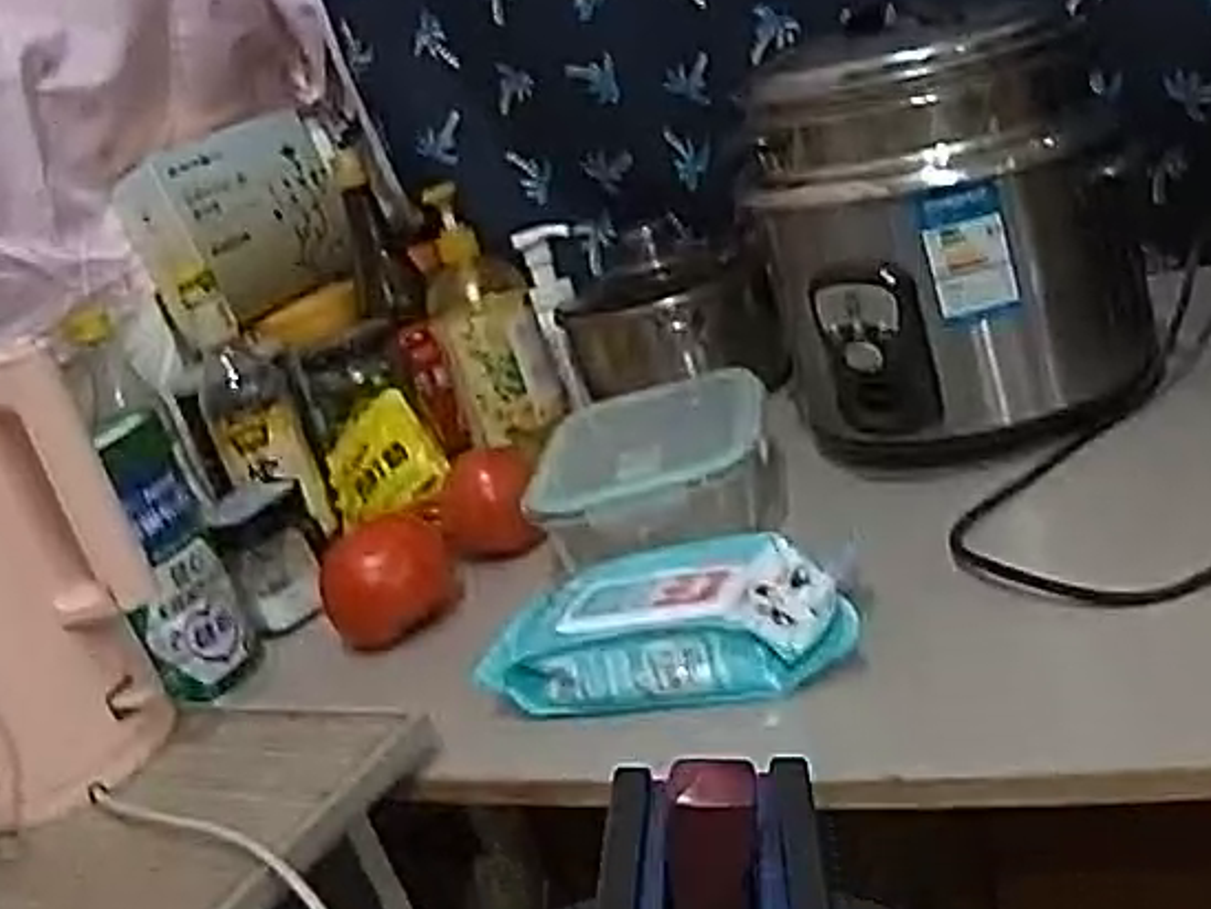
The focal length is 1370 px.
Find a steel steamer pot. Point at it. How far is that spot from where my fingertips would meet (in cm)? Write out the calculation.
Where the fingertips would meet: pixel (726, 852), depth ≈ 12.9 cm
Steel steamer pot: pixel (931, 182), depth ≈ 77.1 cm
Forward = object depth - fingertip depth = 77.1 - 12.9 = 64.2 cm
Right of the fingertips ≈ 12.4 cm
Down from the fingertips ≈ -20.5 cm
Distance = sqrt(forward^2 + right^2 + down^2) = sqrt(64.2^2 + 12.4^2 + (-20.5)^2) = 68.5 cm
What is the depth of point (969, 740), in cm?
56.8
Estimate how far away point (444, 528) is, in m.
0.911
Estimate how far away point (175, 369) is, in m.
1.021
